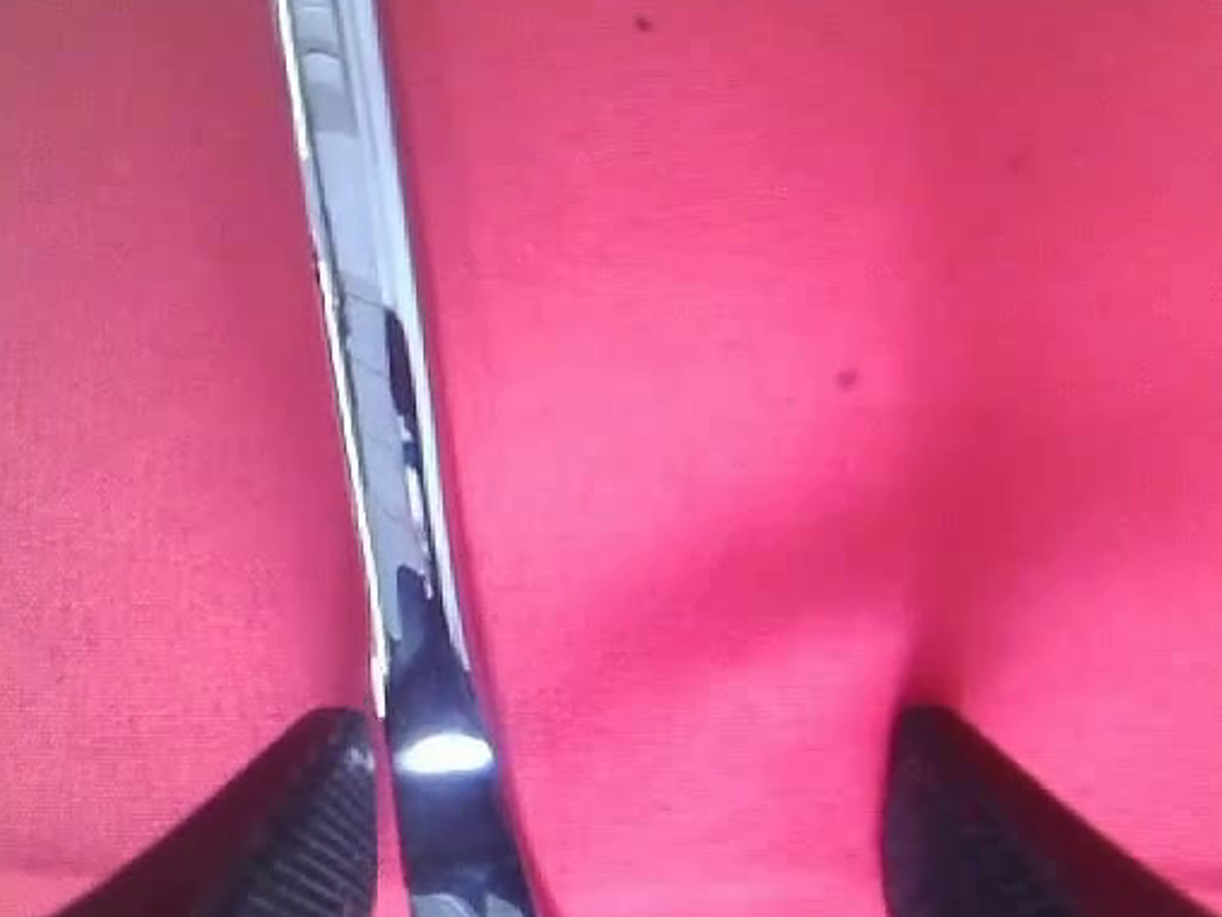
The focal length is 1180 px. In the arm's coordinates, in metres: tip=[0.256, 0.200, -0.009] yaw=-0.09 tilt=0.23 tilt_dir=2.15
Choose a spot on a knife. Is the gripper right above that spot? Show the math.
Knife: pixel (402, 537)
Going straight down, the gripper lands at: (645, 788)
Gap right in the image ≈ -0.025 m
Gap up in the image ≈ 0.025 m
Image right, in the arm's axes = (cos(yaw), sin(yaw)) = (cos(-0.09), sin(-0.09)) = (0.996, -0.090)
Image up, in the arm's axes = (-sin(yaw), cos(yaw)) = (0.090, 0.996)
Move = gap right × image right + gap up × image up = -0.025 × (0.996, -0.090) + 0.025 × (0.090, 0.996) = (-0.023, 0.027) m
Target = tip + move = (0.256, 0.200) + (-0.023, 0.027) = (0.233, 0.227) m
Distance to move = √((-0.023)² + 0.027²) = 0.035 m
Lined up (within 0.02 m)? 0.035 ≥ 0.02, so no
